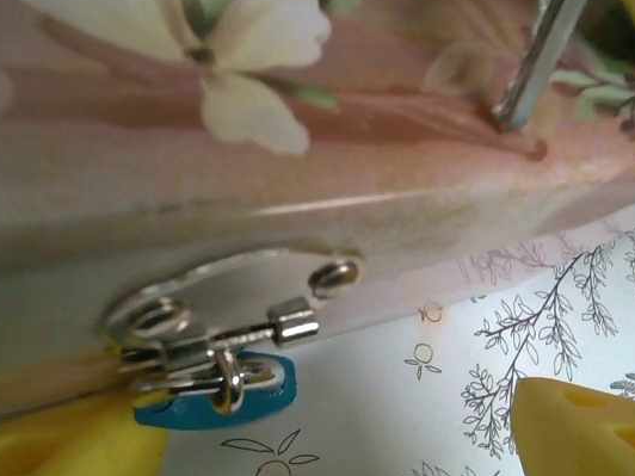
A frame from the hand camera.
| the spot at pixel (x=57, y=408) camera range (centimeters) | 8.1 |
| the spot at pixel (x=475, y=449) observed depth (centimeters) | 12.3 |
| lens-to-spot at pixel (x=532, y=469) distance (centimeters) | 8.5 |
| the spot at pixel (x=156, y=433) range from camera (centimeters) | 9.0 |
| the spot at pixel (x=522, y=444) compared to the spot at pixel (x=628, y=374), nearer | spot at pixel (x=522, y=444) |
| distance camera to the spot at pixel (x=365, y=433) (centimeters) | 11.5 |
